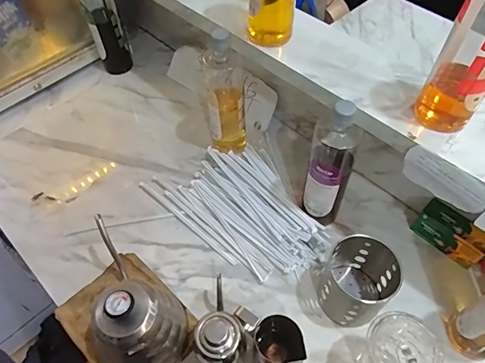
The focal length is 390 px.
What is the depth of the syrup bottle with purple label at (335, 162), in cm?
62.1
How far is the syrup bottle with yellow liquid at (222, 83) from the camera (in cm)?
72.8
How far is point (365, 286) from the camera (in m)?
0.543
